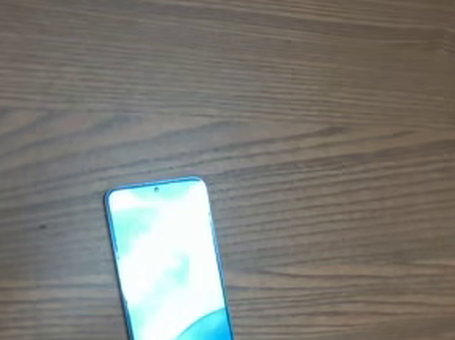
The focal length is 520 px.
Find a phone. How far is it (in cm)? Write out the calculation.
Location: (156, 212)
Opposite edges: (123, 298), (221, 280)
Span in the image = √((221 − 123)² + (298 − 280)²) = 100 px
Actual span ≈ 7.4 cm
Distance = focal length × actual span / span in the image = 520 × 7.4 / 100 = 38.5 cm
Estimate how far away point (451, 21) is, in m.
0.501
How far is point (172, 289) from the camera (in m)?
0.380
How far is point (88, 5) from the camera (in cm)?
38.3
